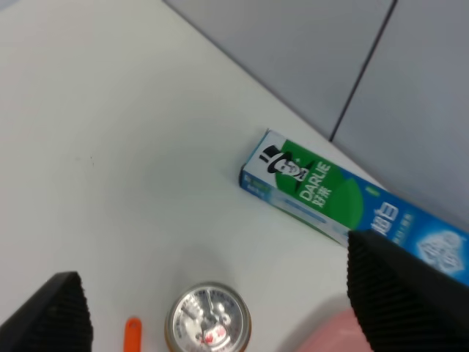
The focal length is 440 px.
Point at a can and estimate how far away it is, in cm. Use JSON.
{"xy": [209, 318], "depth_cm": 32.0}
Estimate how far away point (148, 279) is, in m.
0.404
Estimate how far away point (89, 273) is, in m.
0.402
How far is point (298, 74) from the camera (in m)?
0.475
